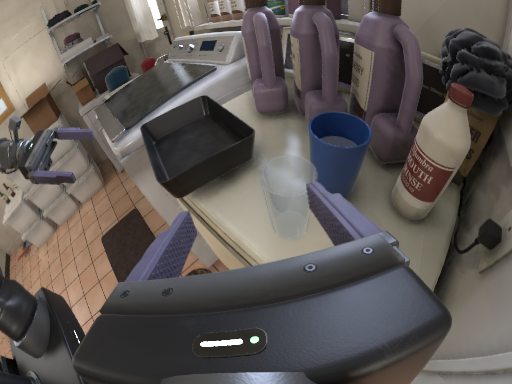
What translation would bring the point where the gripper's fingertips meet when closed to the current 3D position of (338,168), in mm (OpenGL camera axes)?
(129, 51, -122)

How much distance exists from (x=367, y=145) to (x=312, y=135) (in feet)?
0.275

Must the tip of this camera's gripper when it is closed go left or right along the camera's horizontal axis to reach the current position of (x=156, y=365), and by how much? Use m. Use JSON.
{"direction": "left", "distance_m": 0.019}

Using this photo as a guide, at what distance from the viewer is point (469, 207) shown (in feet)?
1.009

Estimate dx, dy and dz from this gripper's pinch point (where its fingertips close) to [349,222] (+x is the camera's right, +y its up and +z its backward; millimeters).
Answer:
(54, 0, 82)

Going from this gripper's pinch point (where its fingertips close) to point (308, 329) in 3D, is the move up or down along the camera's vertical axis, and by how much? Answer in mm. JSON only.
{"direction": "down", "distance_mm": 17}

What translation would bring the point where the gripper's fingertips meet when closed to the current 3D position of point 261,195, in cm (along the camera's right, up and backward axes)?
(1.6, 0.9, -22.4)

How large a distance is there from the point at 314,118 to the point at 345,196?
0.149 m

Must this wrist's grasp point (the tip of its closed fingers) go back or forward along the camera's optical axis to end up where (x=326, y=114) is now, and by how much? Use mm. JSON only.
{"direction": "forward", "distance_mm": 151}

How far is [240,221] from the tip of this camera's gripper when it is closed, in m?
0.199

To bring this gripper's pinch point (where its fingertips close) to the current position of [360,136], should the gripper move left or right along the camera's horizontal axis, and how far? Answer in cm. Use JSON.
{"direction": "right", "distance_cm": 18.2}

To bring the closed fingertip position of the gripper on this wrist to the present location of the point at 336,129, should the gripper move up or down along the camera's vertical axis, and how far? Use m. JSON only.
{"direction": "up", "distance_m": 0.127}

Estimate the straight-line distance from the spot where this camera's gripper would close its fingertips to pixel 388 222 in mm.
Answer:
282

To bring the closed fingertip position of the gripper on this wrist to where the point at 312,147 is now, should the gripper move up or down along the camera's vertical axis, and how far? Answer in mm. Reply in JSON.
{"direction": "up", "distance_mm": 84}

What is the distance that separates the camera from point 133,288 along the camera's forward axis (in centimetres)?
7.1

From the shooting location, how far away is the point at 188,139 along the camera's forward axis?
0.567m

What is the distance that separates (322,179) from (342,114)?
0.118 meters

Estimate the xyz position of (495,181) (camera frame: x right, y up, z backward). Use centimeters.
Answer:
(43.5, 1.9, -21.7)

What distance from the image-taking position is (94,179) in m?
1.832

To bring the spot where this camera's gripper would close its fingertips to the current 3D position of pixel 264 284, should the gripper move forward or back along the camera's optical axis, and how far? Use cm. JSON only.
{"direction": "back", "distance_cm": 12.2}
